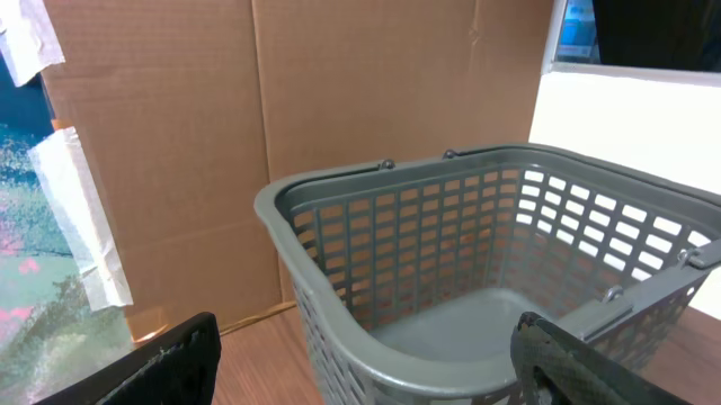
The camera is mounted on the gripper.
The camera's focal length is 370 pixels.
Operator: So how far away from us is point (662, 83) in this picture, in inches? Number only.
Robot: 23.5
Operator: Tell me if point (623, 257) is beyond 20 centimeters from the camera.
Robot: yes
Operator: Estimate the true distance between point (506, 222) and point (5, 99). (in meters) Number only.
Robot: 0.618
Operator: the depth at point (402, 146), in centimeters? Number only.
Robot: 61.6
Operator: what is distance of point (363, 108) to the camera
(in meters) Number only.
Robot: 0.544
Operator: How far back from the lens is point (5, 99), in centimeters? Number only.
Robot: 35.0
